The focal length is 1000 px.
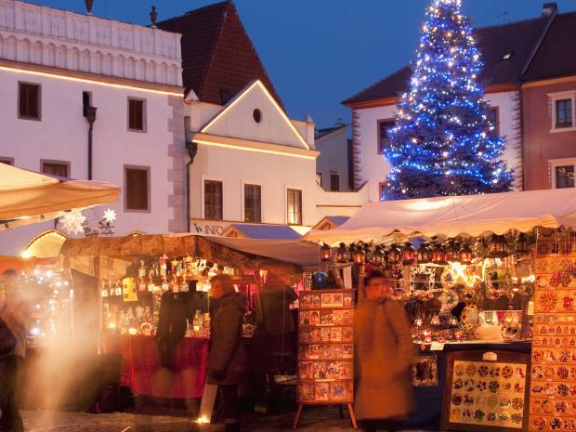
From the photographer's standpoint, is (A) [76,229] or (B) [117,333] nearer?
(B) [117,333]

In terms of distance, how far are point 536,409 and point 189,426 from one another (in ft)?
13.8

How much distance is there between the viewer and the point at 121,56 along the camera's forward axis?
104ft

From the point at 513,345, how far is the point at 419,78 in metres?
21.6

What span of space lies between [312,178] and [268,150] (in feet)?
8.33

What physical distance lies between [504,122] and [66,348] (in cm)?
3129

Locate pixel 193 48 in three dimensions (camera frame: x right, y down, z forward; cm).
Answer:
(-353, -627, 3781)

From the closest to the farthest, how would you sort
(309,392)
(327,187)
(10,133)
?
1. (309,392)
2. (10,133)
3. (327,187)

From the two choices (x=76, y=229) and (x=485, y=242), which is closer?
(x=485, y=242)

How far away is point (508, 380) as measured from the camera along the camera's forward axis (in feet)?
36.0

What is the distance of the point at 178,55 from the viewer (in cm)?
3313

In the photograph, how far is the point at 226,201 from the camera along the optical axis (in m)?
34.4

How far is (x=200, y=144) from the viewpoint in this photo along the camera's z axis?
33.8m

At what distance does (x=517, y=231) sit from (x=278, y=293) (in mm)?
3323

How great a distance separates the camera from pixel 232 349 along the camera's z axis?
10.3 meters

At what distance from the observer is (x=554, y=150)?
41.1 metres

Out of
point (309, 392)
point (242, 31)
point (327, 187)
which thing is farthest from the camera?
point (327, 187)

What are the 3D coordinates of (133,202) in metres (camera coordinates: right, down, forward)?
(-4.87, -0.41, 31.78)

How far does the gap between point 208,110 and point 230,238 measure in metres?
22.1

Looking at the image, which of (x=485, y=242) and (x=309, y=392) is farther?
(x=485, y=242)

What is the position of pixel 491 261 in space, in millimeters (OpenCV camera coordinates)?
(3084, 688, 14977)

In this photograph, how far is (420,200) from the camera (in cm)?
1463

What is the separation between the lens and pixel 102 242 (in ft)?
44.2
